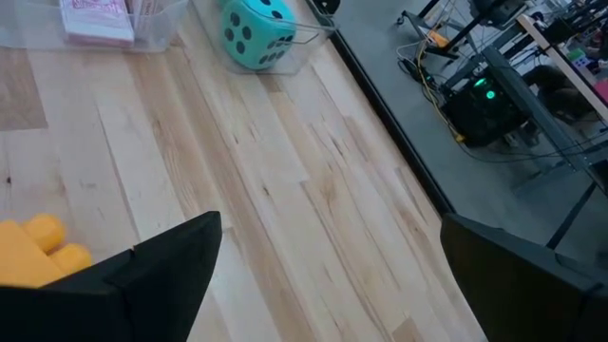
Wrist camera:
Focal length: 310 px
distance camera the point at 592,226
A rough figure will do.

Approximately 3.30 m.

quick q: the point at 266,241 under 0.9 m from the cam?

Yes

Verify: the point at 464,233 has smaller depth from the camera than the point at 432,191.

Yes

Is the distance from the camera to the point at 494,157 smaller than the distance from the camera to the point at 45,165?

No

